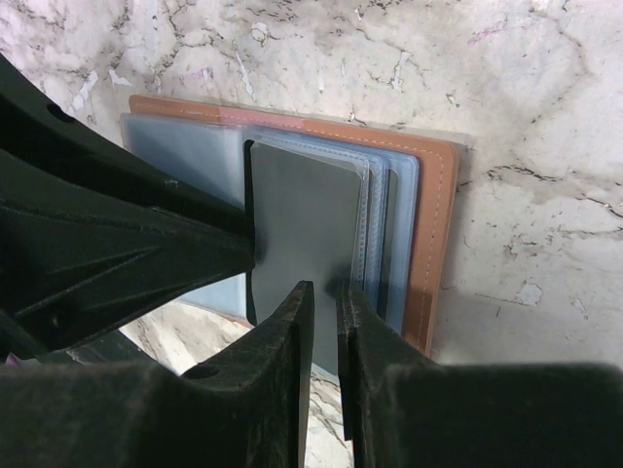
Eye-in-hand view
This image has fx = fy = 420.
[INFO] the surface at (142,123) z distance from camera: 18.7 centimeters
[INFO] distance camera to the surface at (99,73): 22.5 centimeters
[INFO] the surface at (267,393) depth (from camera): 5.8 centimeters
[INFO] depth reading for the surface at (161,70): 19.6 centimeters
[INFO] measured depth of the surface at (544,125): 10.9 centimeters
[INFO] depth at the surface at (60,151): 14.8 centimeters
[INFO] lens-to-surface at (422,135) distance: 13.1 centimeters
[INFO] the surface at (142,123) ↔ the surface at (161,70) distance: 2.8 centimeters
